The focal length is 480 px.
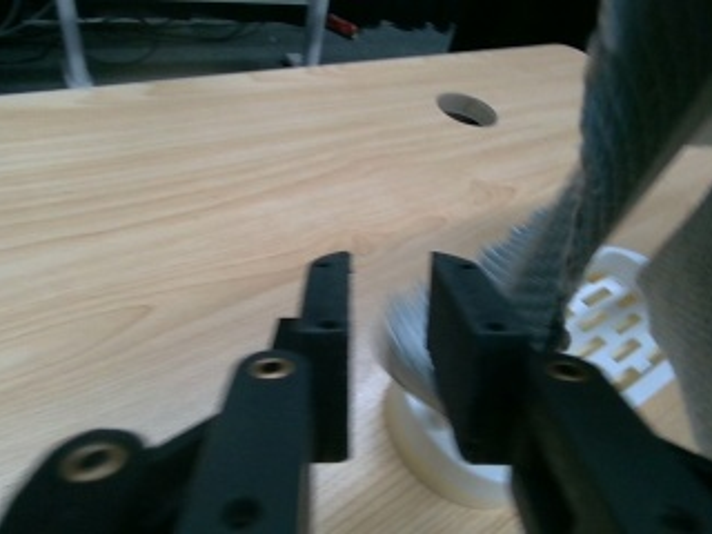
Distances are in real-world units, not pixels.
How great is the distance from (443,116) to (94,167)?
0.787ft

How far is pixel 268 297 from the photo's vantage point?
21.0 cm

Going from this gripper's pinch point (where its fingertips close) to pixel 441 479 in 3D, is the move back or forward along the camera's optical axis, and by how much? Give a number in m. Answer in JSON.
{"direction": "forward", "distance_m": 0.048}

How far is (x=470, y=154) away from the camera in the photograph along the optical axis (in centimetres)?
33.1

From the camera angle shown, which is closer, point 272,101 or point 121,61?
point 272,101

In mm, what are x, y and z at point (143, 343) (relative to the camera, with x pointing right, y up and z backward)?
(-81, -29, -182)

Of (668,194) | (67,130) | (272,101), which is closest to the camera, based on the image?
(67,130)

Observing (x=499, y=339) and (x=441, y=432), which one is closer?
(x=499, y=339)

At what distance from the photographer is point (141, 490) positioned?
55 millimetres

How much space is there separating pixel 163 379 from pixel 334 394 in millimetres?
118

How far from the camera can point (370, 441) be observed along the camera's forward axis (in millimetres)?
176

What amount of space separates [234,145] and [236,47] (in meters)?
1.67

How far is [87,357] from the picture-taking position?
0.17 metres

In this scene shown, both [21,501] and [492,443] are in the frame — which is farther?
[492,443]

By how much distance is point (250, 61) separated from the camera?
1687 mm

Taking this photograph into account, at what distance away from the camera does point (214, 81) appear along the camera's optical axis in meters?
0.32

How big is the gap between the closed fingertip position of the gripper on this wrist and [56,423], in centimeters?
12.1

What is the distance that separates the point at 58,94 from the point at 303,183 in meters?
0.15

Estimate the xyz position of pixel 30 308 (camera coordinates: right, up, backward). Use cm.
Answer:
(-12.5, -1.6, -18.1)

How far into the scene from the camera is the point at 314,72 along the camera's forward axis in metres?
0.36

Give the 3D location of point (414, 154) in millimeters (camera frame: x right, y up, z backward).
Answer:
(38, 73, -316)

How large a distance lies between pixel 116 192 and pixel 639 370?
0.25 meters

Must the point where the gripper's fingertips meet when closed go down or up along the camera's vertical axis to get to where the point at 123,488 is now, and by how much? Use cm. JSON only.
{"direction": "down", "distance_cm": 1.7}

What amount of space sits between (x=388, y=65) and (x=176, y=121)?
195mm

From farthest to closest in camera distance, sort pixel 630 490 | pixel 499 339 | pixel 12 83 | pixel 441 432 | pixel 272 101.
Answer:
pixel 12 83, pixel 272 101, pixel 441 432, pixel 499 339, pixel 630 490

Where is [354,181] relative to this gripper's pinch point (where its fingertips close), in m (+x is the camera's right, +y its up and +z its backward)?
(-0.007, 0.057, -0.168)

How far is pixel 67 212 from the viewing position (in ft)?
0.71
